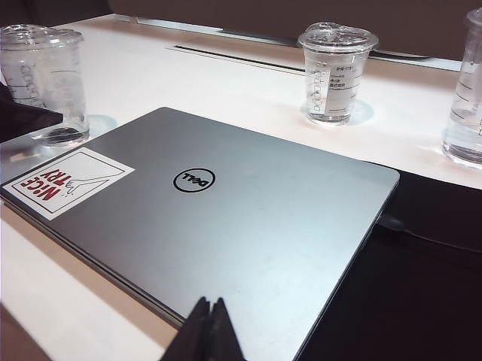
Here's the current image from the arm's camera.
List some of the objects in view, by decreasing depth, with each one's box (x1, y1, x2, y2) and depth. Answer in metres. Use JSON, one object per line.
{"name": "clear plastic cup", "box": [298, 23, 378, 125], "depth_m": 0.402}
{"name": "clear plastic cup", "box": [0, 25, 89, 145], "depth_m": 0.363}
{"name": "silver Dell laptop", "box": [1, 108, 399, 361], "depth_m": 0.296}
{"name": "black cable", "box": [377, 215, 482, 254], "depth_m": 0.283}

